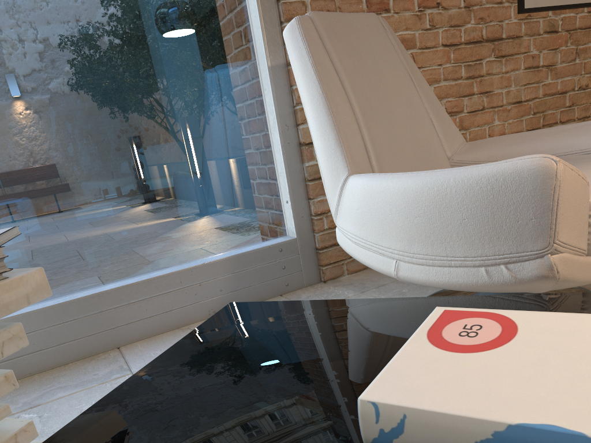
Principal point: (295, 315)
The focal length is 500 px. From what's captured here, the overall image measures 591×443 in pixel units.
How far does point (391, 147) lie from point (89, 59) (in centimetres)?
106

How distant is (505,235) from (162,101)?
4.52 feet

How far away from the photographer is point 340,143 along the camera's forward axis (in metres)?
1.48

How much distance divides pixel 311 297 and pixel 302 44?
0.94 metres

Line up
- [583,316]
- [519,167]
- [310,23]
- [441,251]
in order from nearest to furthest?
[583,316]
[519,167]
[441,251]
[310,23]

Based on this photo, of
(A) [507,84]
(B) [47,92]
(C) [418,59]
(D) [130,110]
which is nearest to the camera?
(B) [47,92]

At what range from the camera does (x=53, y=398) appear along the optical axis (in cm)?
158

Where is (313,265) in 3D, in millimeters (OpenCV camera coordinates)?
(80, -222, 2224)

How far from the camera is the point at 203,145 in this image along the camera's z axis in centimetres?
194

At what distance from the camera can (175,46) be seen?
182 cm

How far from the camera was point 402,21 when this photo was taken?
2.11m

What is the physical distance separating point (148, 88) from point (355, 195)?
0.94m

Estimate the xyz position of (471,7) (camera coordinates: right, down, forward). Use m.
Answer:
(0.79, -1.38, 2.25)

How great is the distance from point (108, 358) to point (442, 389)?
157cm

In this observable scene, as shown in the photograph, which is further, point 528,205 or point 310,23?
point 310,23

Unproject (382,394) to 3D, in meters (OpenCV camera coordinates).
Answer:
(0.09, 0.08, 0.50)

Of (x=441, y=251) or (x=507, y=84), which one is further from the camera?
(x=507, y=84)

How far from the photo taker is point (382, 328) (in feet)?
2.60

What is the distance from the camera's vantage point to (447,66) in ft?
7.43

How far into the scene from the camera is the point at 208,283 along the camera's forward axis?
6.62 feet

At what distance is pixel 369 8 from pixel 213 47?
26.1 inches

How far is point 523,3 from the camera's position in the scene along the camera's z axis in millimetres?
2341

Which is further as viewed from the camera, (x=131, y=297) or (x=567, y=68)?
(x=567, y=68)
